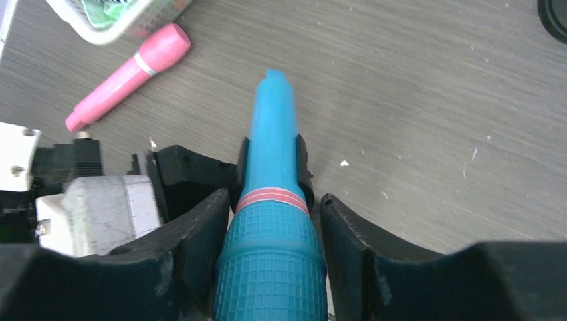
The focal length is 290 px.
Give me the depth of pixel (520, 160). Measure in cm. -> 33.2 centimeters
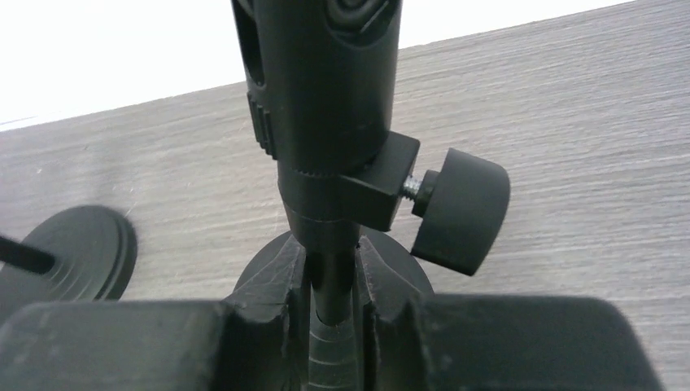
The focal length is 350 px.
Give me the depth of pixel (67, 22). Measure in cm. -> 33.0 centimeters
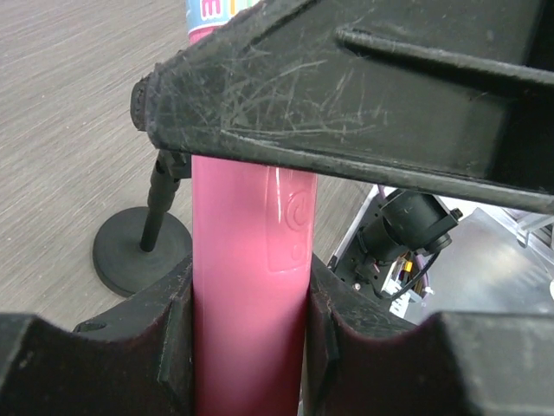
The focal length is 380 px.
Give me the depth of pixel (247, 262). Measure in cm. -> 9.3 centimeters
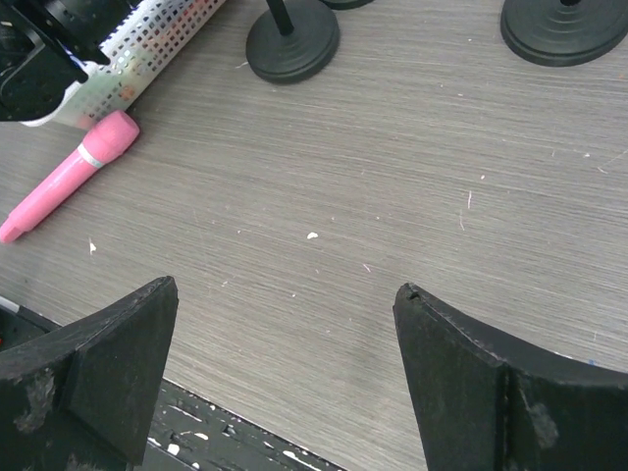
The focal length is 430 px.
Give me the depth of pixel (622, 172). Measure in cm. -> 37.3 centimeters
